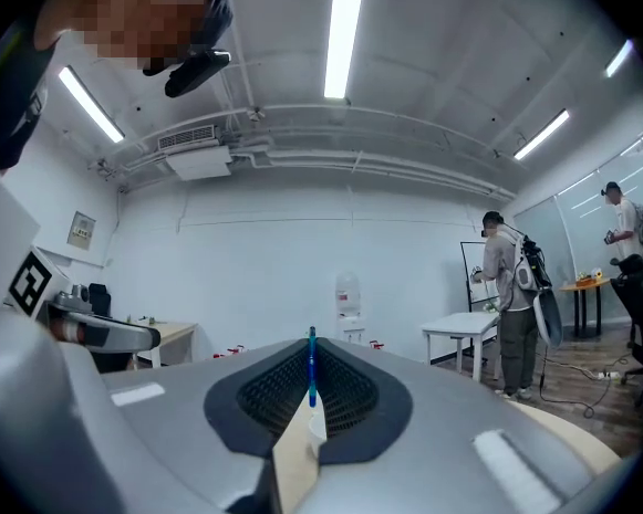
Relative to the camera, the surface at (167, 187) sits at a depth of 217 cm.
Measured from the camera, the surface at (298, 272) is 204 cm away.
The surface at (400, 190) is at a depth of 253 cm.
